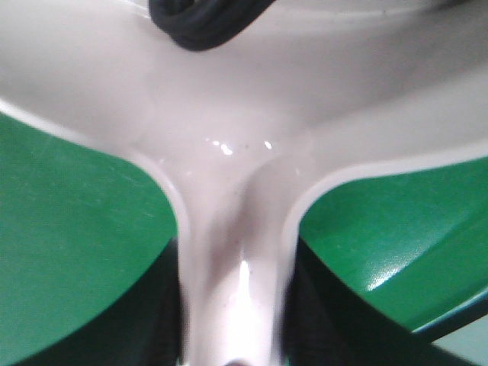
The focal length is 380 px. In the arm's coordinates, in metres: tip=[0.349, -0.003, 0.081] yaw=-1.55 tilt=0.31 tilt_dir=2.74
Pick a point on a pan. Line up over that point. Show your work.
Pan: pixel (229, 114)
Going straight down, the gripper lands at: (233, 260)
Gap right in the image ≈ -0.005 m
Gap up in the image ≈ 0.039 m
Image right, in the arm's axes = (cos(yaw), sin(yaw)) = (cos(-1.55), sin(-1.55)) = (0.021, -1.000)
Image up, in the arm's axes = (-sin(yaw), cos(yaw)) = (1.000, 0.021)
Move = gap right · image right + gap up · image up = -0.005 · (0.021, -1.000) + 0.039 · (1.000, 0.021) = (0.039, 0.006) m
Goal = tip + move = (0.349, -0.003) + (0.039, 0.006) = (0.388, 0.003) m
Length of the move = √(0.039² + 0.006²) = 0.039 m
Lined up to begin with (within 0.02 m)? 0.039 ≥ 0.02, so no
